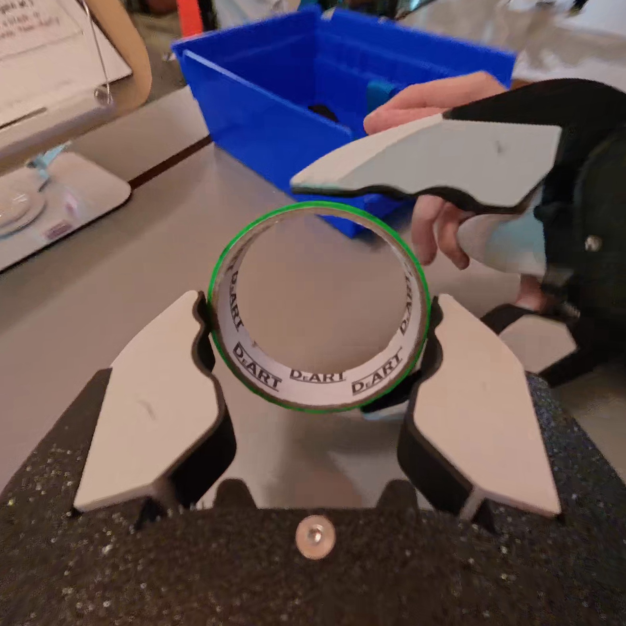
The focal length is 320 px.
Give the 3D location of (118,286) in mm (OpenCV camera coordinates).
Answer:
(-168, -24, 282)

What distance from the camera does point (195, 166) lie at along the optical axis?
0.395 meters

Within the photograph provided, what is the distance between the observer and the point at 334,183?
11.2 cm

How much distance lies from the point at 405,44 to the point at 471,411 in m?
0.439

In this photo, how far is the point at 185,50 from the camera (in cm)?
35.3

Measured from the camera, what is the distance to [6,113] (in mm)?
231

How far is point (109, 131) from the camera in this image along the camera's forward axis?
0.459m

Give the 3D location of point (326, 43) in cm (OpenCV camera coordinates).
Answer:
(2.0, -36.2, 43.4)

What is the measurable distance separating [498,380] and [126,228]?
359mm

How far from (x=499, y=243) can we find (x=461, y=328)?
6.6cm

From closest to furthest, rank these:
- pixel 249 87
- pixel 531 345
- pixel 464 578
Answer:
pixel 464 578, pixel 531 345, pixel 249 87

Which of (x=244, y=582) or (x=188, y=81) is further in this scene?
(x=188, y=81)

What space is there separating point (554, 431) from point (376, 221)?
75 mm

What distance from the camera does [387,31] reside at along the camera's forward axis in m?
0.369

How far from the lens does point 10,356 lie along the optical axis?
24.3cm

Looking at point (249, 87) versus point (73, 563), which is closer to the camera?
point (73, 563)

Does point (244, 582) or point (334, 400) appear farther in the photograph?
point (334, 400)

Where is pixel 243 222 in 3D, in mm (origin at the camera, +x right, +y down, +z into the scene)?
(-70, -92, 328)

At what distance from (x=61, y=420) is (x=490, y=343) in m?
0.112

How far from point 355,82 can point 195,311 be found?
0.455 metres

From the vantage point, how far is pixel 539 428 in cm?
6.9

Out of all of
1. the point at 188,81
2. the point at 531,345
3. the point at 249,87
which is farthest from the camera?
the point at 188,81

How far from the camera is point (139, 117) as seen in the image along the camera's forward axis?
18.97 inches
